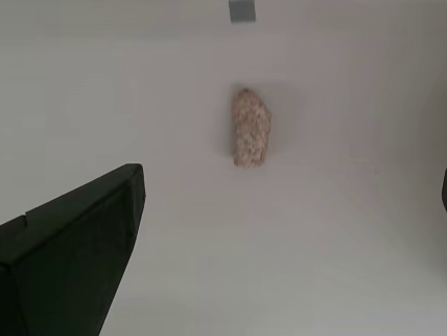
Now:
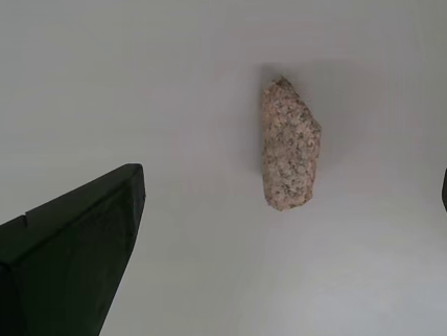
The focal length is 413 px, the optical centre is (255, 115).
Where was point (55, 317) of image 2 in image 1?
on the gripper
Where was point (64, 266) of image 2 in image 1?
on the gripper
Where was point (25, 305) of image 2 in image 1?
on the gripper
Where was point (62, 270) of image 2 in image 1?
on the gripper
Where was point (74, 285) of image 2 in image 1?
on the gripper
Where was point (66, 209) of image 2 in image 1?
on the gripper
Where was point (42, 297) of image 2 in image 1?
on the gripper
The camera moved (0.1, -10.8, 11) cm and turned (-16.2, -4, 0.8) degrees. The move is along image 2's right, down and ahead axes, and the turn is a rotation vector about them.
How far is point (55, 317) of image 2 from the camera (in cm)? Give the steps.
Match in image 1: it moves with the camera, so can't triangulate
Depth by eye ≈ 6.9 cm
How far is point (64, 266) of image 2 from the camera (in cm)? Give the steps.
Match in image 1: it moves with the camera, so can't triangulate
Depth by eye ≈ 7.1 cm
